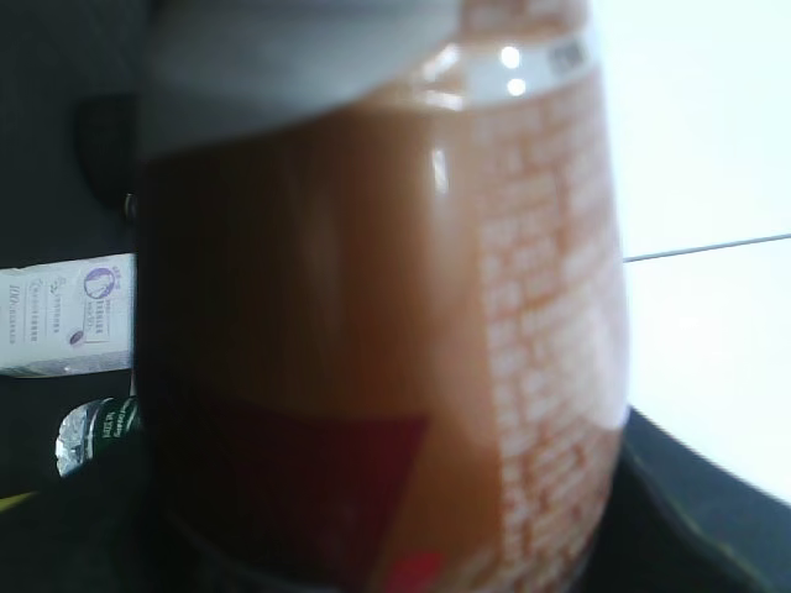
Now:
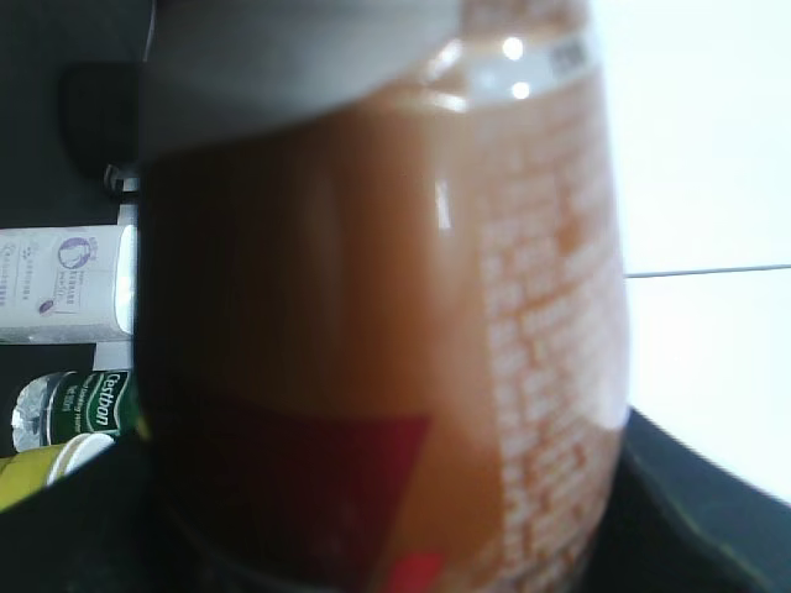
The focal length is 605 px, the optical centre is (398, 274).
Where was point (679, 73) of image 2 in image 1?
[685, 43]
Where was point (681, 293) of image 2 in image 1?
[709, 266]
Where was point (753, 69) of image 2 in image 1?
[761, 31]
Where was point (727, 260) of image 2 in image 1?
[753, 227]
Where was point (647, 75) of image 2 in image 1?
[652, 49]
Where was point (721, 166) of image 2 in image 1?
[737, 133]
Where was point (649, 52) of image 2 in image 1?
[653, 25]
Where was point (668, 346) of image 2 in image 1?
[699, 321]
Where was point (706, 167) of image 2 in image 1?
[722, 135]
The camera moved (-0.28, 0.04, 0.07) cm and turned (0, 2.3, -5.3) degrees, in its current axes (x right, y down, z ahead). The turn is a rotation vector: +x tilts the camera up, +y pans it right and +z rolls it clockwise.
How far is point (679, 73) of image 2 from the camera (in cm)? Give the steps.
Match in image 1: (685, 43)
Lens distortion: small
With the camera's turn undone = (685, 43) rotated by (0, -2.3, 5.3) degrees = (675, 73)
Disparity in x = 675 - 679 = -4 px, too small to triangulate
Depth by eye ≈ 51.7 cm
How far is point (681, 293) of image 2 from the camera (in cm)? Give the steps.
Match in image 1: (709, 266)
Lens distortion: small
With the camera's turn undone = (709, 266) rotated by (0, -2.3, 5.3) degrees = (678, 293)
Disparity in x = 678 - 681 = -3 px, too small to triangulate
Depth by eye ≈ 48.4 cm
